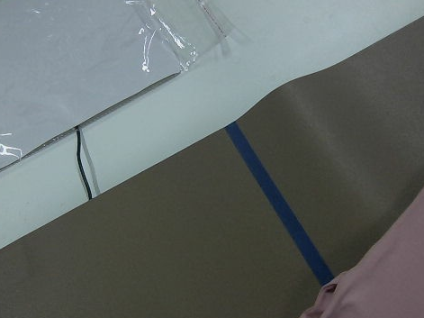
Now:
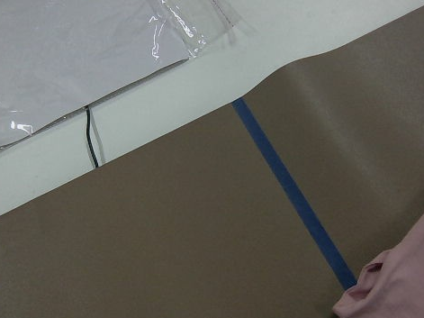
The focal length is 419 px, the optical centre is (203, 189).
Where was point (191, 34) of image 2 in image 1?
[182, 46]
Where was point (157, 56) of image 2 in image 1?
[147, 70]
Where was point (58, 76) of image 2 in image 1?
[46, 95]
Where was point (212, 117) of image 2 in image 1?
[205, 144]
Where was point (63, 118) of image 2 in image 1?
[52, 140]
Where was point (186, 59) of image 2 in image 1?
[178, 73]
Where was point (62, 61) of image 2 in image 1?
[50, 79]
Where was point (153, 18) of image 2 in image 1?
[142, 30]
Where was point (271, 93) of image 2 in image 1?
[266, 116]
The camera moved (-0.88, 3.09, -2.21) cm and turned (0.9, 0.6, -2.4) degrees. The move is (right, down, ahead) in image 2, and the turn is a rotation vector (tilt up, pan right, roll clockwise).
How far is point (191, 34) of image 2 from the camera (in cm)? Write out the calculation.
In image 1: (182, 46)
Lens distortion: small
Without the rotation = (182, 46) rotated by (-0.9, -0.6, 2.4) degrees = (184, 52)
Disparity in y = 52 - 34 = 18 px
Pixels from centre = 52 - 189 = -137 px
Depth = (focal length * move down - pixels from centre * move ahead) / disparity = (419 * 3.09 - (-137) * (-2.21)) / 18 = (1294.71 - 302.77) / 18 = 991.94 / 18 = 55.1 cm
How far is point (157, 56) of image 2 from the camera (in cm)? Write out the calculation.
In image 1: (147, 70)
Lens distortion: small
Without the rotation = (147, 70) rotated by (-0.9, -0.6, 2.4) degrees = (148, 75)
Disparity in y = 75 - 56 = 19 px
Pixels from centre = 75 - 189 = -114 px
Depth = (focal length * move down - pixels from centre * move ahead) / disparity = (419 * 3.09 - (-114) * (-2.21)) / 19 = (1294.71 - 251.94) / 19 = 1042.77 / 19 = 54.9 cm
